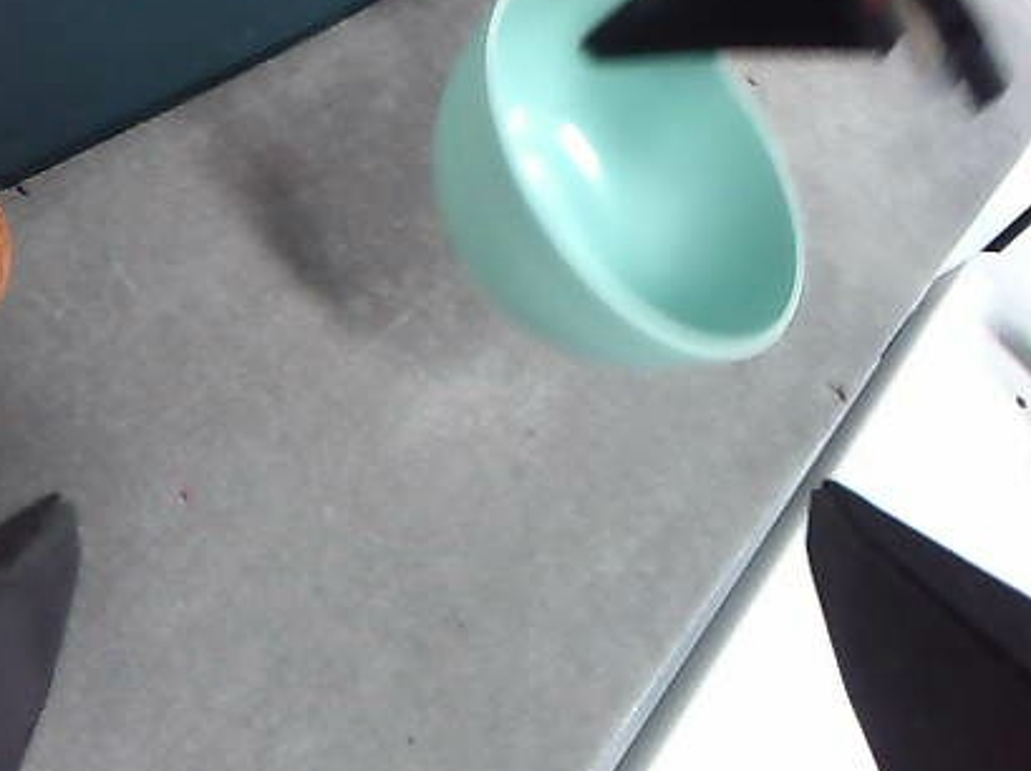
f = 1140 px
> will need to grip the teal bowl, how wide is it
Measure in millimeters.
119 mm
